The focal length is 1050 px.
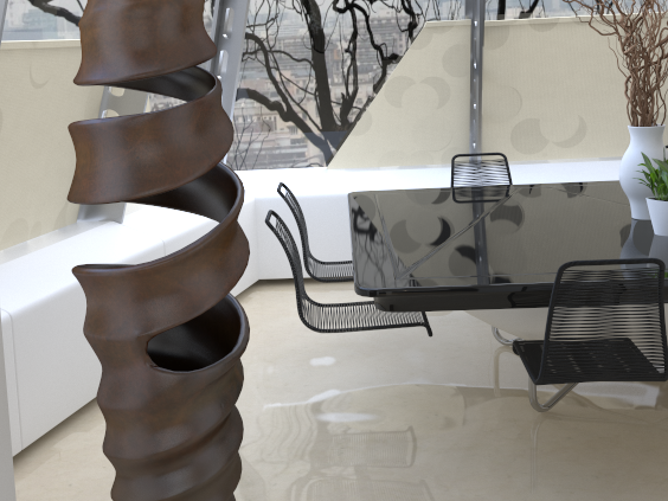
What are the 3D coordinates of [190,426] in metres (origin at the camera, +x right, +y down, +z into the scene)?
(-0.38, 0.47, 2.82)

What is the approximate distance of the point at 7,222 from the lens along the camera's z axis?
4964 mm

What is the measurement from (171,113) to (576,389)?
9.75ft

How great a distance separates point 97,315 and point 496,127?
5.11 metres

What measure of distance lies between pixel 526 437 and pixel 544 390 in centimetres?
60

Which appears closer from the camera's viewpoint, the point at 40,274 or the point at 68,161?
the point at 40,274

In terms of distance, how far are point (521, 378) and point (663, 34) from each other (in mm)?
3156

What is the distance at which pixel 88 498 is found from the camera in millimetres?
3970

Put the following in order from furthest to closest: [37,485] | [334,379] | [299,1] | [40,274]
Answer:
1. [299,1]
2. [334,379]
3. [40,274]
4. [37,485]

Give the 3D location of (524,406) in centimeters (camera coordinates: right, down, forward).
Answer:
(84, 69, 478)

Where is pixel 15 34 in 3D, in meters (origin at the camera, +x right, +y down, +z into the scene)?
(-1.45, -0.98, 4.64)

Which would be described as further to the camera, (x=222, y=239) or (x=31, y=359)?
(x=31, y=359)

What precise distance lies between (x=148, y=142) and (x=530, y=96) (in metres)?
5.11

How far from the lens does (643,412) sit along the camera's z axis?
15.3 ft

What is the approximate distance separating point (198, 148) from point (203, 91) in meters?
0.30

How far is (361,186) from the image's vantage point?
7172mm

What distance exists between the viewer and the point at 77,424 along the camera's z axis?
474 cm

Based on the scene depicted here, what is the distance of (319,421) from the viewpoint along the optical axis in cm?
469

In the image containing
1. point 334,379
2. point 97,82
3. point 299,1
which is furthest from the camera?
point 299,1

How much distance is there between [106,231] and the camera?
5.51 metres

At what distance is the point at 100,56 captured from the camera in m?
2.66

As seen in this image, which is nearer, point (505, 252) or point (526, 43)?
point (505, 252)

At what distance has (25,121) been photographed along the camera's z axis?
4822 mm
